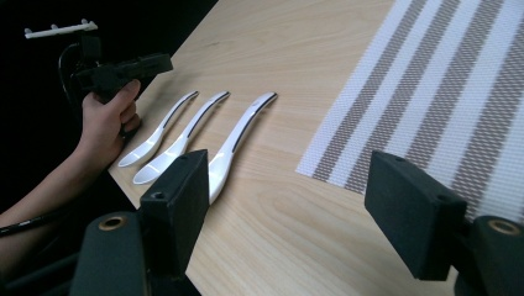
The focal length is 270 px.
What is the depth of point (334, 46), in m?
0.23
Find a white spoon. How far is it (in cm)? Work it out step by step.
Position in the image: (151, 170)
Opposite edges: (139, 183), (228, 93)
Apparent size = sqrt((228 - 139)^2 + (183 - 93)^2) = 127 px
Actual size ≈ 12.9 cm
Distance from the camera = focal length * actual size / apparent size = 270 * 12.9 / 127 = 27.4 cm
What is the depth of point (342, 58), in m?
0.21
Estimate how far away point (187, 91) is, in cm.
39.2
